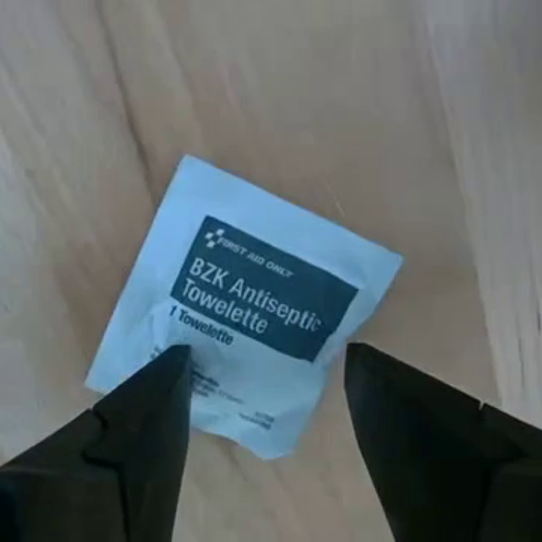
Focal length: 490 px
Query: Vertical offset of the white packet at (x=259, y=283) w.r.t. gripper axis, gripper frame.
Result: up by 0.8 in
